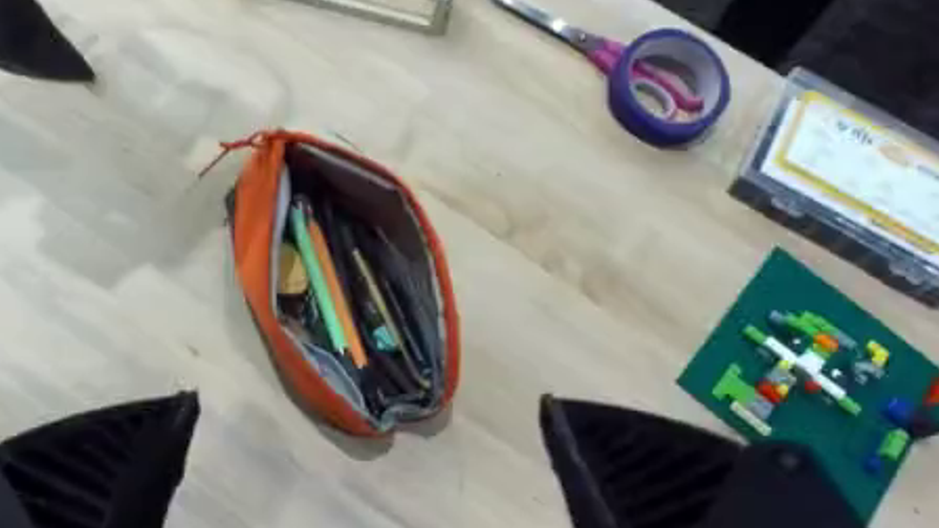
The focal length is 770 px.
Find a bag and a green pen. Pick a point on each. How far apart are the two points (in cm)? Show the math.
Bag: at (332, 227), depth ≈ 54.1 cm
Green pen: at (325, 292), depth ≈ 51.7 cm
Offset in the image plane ≈ 4.8 cm
Depth offset = 54.1 - 51.7 = 2.4 cm
Total distance = √(offset in the image plane² + depth offset²) = √(4.8² + 2.4²) = 5.4 cm
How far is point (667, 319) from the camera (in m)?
0.586
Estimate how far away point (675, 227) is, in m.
0.620
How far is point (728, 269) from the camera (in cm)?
61.1
